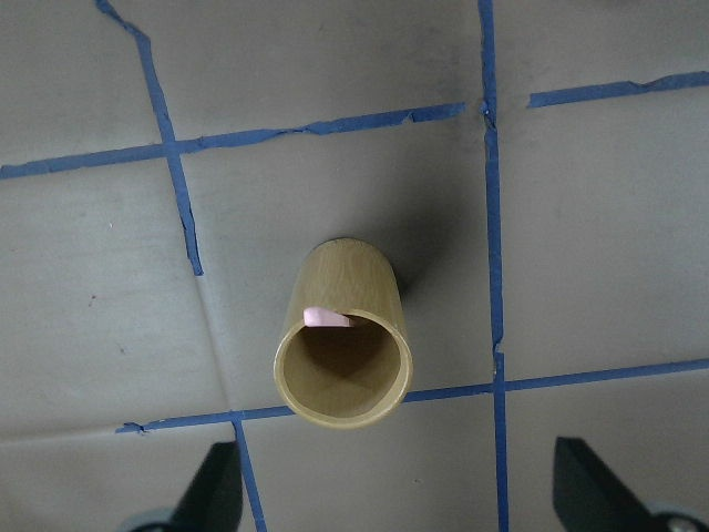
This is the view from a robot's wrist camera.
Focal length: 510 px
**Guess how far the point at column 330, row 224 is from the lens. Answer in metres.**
about 0.400 meters

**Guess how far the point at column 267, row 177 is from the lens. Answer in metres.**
about 0.388 meters

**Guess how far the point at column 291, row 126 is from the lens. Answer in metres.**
about 0.375 meters

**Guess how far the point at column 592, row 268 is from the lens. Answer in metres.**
about 0.413 meters

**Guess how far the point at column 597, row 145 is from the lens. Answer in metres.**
about 0.380 meters

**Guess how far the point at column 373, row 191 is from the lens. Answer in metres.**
about 0.391 meters

